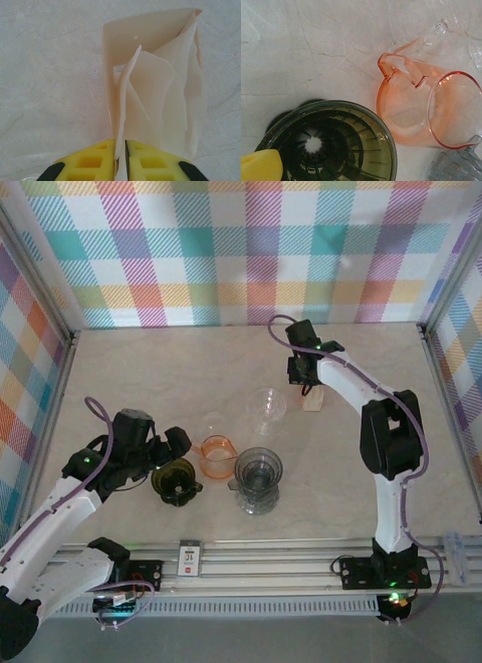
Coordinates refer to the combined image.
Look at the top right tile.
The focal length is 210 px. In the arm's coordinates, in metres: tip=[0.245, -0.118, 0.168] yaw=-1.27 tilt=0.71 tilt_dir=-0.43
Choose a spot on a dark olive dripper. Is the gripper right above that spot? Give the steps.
Dark olive dripper: pixel (332, 158)
Spot straight below the gripper: (323, 125)
Gap right in the image ≈ 0.013 m
Gap up in the image ≈ -0.036 m
Image right, in the arm's axes = (cos(yaw), sin(yaw)) = (cos(-1.27), sin(-1.27)) = (0.296, -0.955)
Image up, in the arm's axes = (-sin(yaw), cos(yaw)) = (0.955, 0.296)
Move = gap right * image right + gap up * image up = 0.013 * (0.296, -0.955) + (-0.036) * (0.955, 0.296) = (-0.031, -0.023) m
Target = tip + move = (0.245, -0.118) + (-0.031, -0.023) = (0.214, -0.141) m
Length of the move = sqrt((-0.031)^2 + (-0.023)^2) = 0.039 m
Lined up (within 0.02 m)? 0.039 >= 0.02, so no
